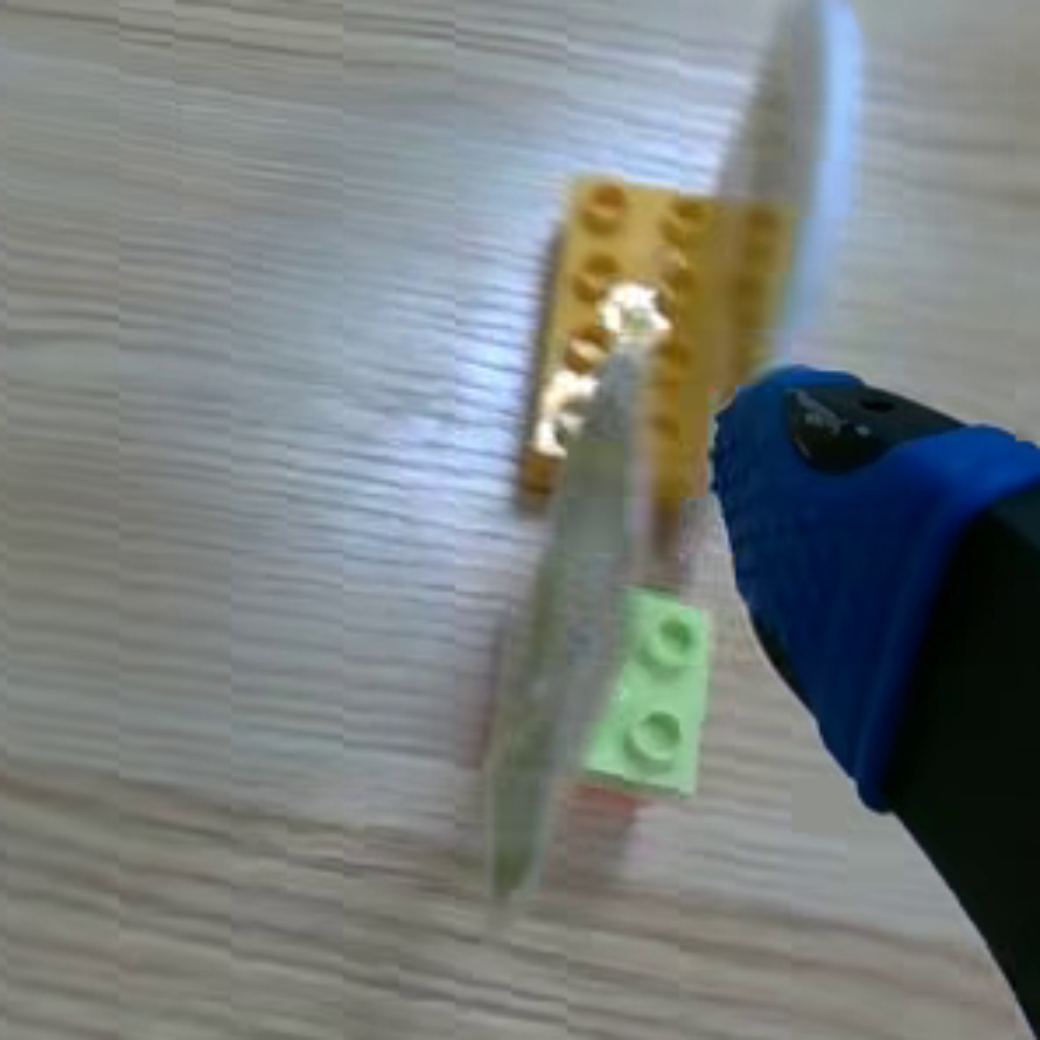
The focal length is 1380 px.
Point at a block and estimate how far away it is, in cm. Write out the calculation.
Location: (649, 695)
Endpoints: (634, 788), (667, 588)
Size in pixels = √((667 − 634)² + (788 − 588)²) = 203 px
Real size ≈ 3.7 cm
Distance from the camera = focal length × real size / size in pixels = 1380 × 3.7 / 203 = 25.2 cm
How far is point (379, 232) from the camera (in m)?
0.32
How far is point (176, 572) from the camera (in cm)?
28.5
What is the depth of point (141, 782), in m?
0.27
